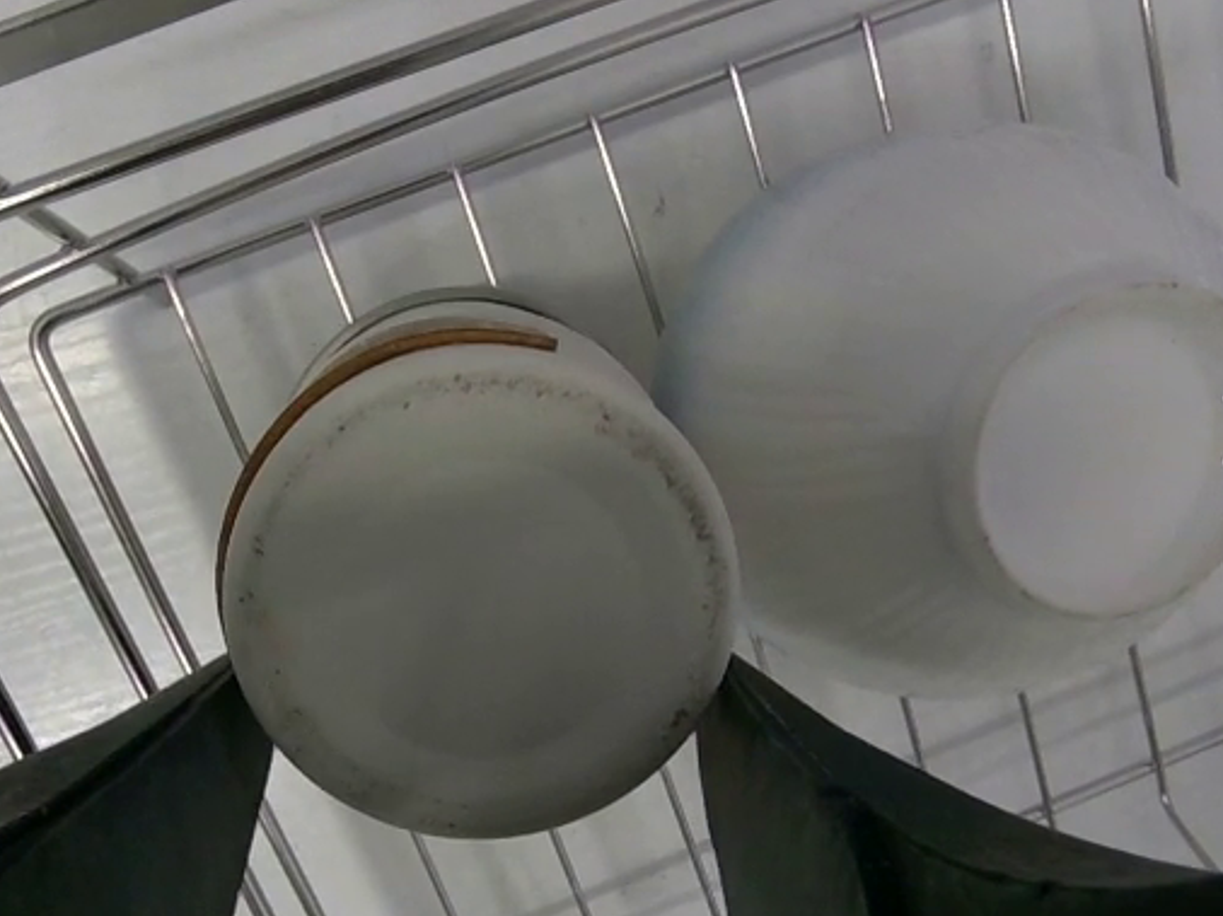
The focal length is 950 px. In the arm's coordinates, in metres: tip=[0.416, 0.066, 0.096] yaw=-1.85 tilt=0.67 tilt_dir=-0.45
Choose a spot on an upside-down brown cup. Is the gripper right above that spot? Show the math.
Upside-down brown cup: pixel (477, 617)
Where the gripper would land: (480, 671)
Offset right in the image ≈ -0.003 m
Offset up in the image ≈ 0.018 m
Image right, in the arm's axes = (cos(yaw), sin(yaw)) = (cos(-1.85), sin(-1.85)) = (-0.276, -0.961)
Image up, in the arm's axes = (-sin(yaw), cos(yaw)) = (0.961, -0.276)
Move = offset right · image right + offset up · image up = -0.003 · (-0.276, -0.961) + 0.018 · (0.961, -0.276) = (0.018, -0.002) m
Target = tip + move = (0.416, 0.066) + (0.018, -0.002) = (0.434, 0.064) m
Distance to move = √(0.018² + (-0.002)²) = 0.018 m
Lined up (within 0.02 m)? 0.018 < 0.02, so yes
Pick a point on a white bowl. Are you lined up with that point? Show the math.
White bowl: pixel (992, 441)
Where the gripper would land: (480, 671)
Offset right in the image ≈ 0.078 m
Offset up in the image ≈ 0.036 m
Image right, in the arm's axes = (cos(yaw), sin(yaw)) = (cos(-1.85), sin(-1.85)) = (-0.276, -0.961)
Image up, in the arm's axes = (-sin(yaw), cos(yaw)) = (0.961, -0.276)
Move = offset right · image right + offset up · image up = 0.078 · (-0.276, -0.961) + 0.036 · (0.961, -0.276) = (0.013, -0.085) m
Target = tip + move = (0.416, 0.066) + (0.013, -0.085) = (0.429, -0.019) m
Distance to move = √(0.013² + (-0.085)²) = 0.086 m
Lined up (within 0.02 m)? 0.086 ≥ 0.02, so no
